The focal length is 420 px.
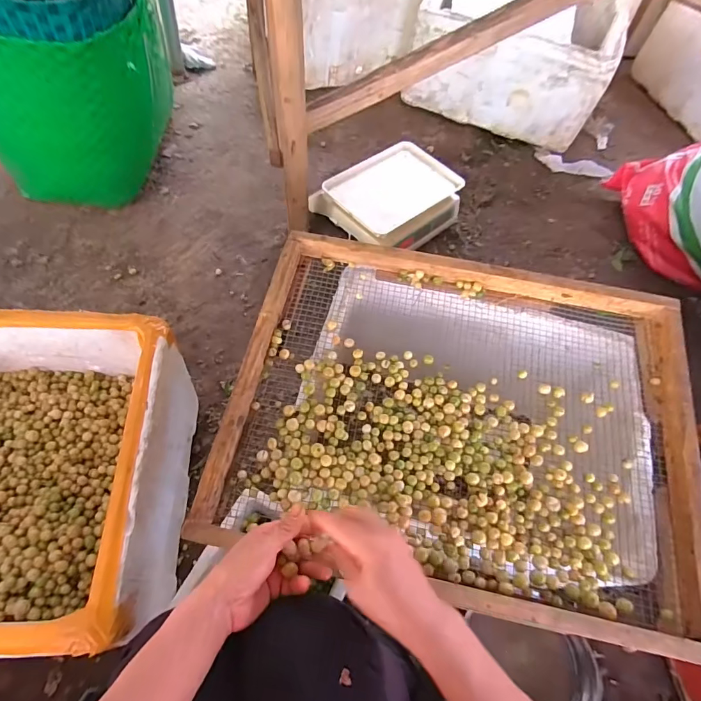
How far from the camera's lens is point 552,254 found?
120.5 cm

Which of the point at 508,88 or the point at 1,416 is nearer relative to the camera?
the point at 1,416

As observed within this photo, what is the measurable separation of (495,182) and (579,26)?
591mm

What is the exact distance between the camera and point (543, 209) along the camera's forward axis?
1.280m

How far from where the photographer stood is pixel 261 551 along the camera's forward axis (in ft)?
1.115

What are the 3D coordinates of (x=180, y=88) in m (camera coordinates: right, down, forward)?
(-0.536, -0.802, 1.356)

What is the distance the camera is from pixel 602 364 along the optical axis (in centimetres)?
62.3

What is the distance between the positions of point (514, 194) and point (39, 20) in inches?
45.51

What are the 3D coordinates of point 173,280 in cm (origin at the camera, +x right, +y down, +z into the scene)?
(-43.6, -16.2, 100.6)

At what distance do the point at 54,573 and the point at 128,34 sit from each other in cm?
96.9

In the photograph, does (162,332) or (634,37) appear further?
(634,37)

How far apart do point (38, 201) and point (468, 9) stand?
1.403 meters

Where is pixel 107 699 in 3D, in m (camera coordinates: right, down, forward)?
(-0.171, 0.246, 0.255)

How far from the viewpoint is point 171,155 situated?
48.21 inches

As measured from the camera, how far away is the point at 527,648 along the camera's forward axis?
0.704 m

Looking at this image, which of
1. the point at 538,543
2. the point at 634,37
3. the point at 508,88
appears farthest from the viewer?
the point at 634,37

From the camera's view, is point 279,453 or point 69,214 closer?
point 279,453

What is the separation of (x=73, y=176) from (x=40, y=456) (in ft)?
2.571

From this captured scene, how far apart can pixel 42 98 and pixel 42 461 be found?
2.562 ft

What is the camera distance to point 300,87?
82.4 centimetres

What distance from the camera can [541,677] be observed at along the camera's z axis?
66.7 centimetres

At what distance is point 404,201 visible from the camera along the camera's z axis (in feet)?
3.683

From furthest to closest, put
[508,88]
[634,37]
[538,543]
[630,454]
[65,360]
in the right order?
[634,37]
[508,88]
[65,360]
[630,454]
[538,543]
